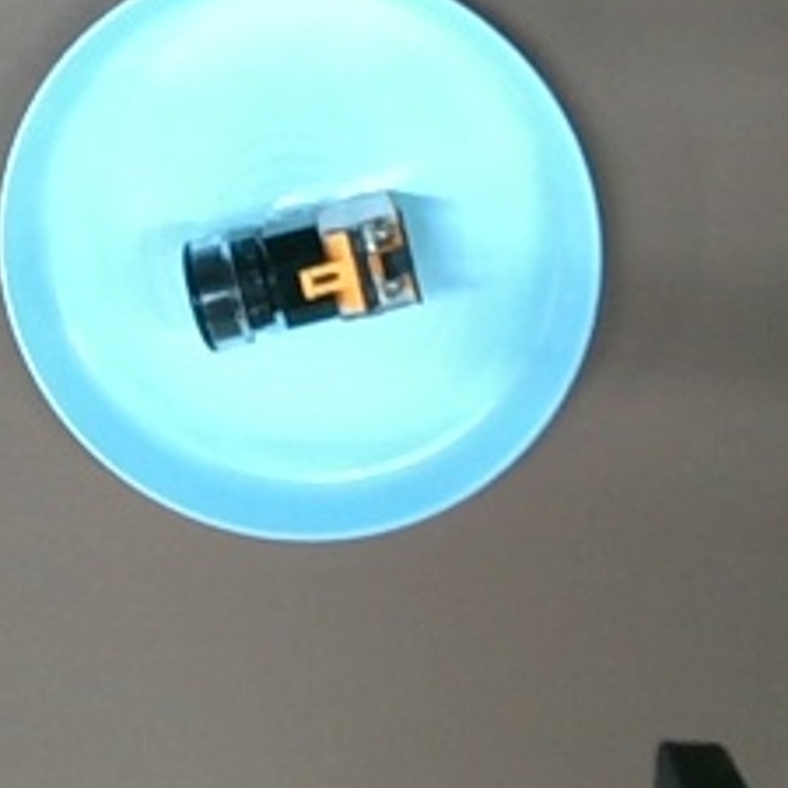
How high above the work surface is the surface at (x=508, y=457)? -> approx. 1.9 cm
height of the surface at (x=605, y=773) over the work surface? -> approx. 0.0 cm
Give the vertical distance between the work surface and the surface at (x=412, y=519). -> approx. 1.9 cm
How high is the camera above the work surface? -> approx. 41.4 cm
